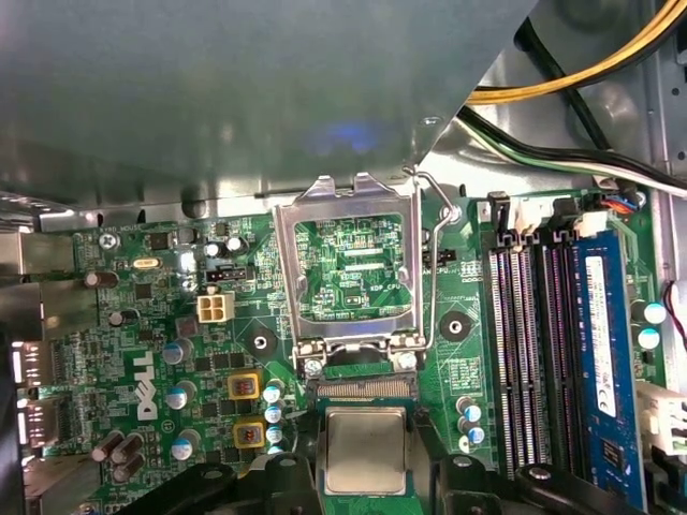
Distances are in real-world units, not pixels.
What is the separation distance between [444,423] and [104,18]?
16.0cm

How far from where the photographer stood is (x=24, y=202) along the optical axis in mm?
147

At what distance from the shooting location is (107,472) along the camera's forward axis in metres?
0.16

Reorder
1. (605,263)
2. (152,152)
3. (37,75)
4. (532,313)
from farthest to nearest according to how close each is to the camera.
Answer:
(532,313)
(605,263)
(152,152)
(37,75)

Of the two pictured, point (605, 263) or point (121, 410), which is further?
point (121, 410)

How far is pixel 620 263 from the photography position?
13.1cm

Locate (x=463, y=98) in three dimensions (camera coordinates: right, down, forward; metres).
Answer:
(0.024, -0.033, 0.084)

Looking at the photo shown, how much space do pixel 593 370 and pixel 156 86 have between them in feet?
0.52

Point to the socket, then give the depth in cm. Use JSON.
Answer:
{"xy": [365, 390], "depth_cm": 16.0}

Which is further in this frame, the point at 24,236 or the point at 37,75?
the point at 24,236

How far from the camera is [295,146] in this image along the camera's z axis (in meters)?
0.11

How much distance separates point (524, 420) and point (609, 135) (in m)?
0.12

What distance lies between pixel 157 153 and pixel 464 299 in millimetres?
118

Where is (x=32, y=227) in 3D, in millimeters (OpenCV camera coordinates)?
(-126, -14, 170)

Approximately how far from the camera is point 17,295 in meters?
0.14

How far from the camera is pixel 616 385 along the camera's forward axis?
13.7 cm

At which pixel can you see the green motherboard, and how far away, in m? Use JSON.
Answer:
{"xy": [141, 323], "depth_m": 0.165}

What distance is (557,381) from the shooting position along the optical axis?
15.7 centimetres

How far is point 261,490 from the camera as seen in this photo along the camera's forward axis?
0.10 metres
